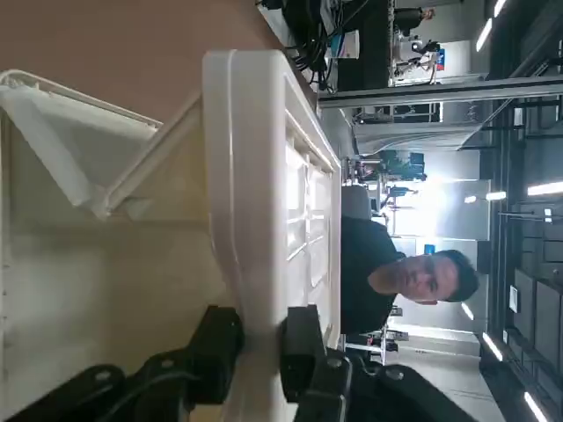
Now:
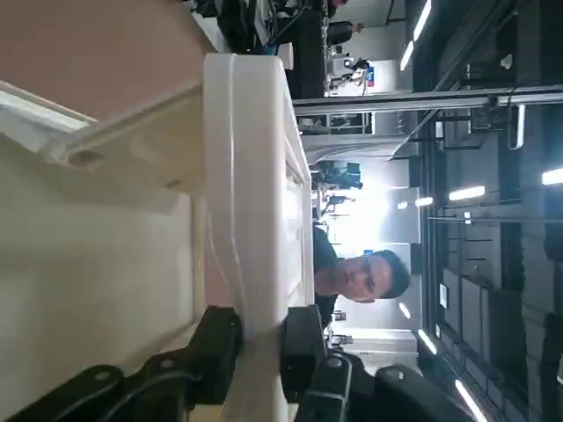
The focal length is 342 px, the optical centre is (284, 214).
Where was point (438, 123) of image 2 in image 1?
[518, 109]
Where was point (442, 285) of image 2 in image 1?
[512, 287]
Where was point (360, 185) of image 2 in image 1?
[423, 177]
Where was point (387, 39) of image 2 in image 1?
[462, 17]
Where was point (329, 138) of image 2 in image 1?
[392, 127]
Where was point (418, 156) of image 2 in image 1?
[491, 147]
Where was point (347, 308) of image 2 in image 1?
[405, 305]
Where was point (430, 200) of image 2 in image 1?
[503, 194]
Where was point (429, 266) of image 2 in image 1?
[499, 266]
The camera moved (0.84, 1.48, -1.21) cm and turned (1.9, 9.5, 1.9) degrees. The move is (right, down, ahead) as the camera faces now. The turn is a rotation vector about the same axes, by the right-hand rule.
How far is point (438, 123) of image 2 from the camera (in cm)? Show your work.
In image 1: (518, 109)
Lens distortion: small
With the camera's turn undone = (518, 109) rotated by (-1.9, -9.5, -1.9) degrees = (438, 124)
Shift in y = 124 − 123 = 1 px, too small to triangulate
Estimated depth ≈ 617.0 cm
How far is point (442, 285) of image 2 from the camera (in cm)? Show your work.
In image 1: (512, 287)
Lens distortion: small
With the camera's turn undone = (512, 287) rotated by (-1.9, -9.5, -1.9) degrees = (441, 286)
Shift in x = 441 − 442 = -1 px, too small to triangulate
Estimated depth ≈ 631.3 cm
